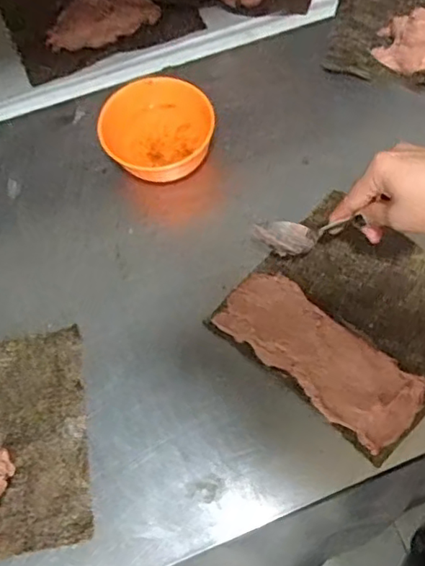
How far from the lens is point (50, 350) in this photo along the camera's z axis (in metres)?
0.52

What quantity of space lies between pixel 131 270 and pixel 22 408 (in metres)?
0.16

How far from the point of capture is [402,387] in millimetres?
451

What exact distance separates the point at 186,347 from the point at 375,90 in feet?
1.12

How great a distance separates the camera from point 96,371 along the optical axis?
1.670 feet

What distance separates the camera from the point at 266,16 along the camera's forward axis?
701mm

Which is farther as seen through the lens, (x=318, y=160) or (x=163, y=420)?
(x=318, y=160)

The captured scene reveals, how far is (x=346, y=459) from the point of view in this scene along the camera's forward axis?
44.8 cm

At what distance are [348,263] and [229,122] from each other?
0.21 meters

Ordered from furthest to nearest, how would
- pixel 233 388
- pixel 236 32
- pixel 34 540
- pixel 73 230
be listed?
pixel 236 32, pixel 73 230, pixel 233 388, pixel 34 540

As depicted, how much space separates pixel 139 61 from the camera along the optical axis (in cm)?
68.8

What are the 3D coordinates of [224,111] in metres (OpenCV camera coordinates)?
(0.015, -0.175, 0.647)

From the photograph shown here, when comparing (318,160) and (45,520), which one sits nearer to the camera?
(45,520)

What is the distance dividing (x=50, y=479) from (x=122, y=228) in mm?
246

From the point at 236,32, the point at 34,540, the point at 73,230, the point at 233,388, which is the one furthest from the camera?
the point at 236,32

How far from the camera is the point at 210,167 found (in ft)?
2.02

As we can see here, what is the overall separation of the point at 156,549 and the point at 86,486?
0.08 meters

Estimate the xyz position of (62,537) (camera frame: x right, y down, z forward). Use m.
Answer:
(-0.116, 0.196, 0.438)

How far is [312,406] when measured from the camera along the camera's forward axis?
470 millimetres

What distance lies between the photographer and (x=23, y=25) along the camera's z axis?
2.427 feet

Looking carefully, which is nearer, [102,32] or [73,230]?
[73,230]

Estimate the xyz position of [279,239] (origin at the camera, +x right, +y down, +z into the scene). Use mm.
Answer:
(57, -35, 493)

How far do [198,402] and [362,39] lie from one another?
1.451 ft
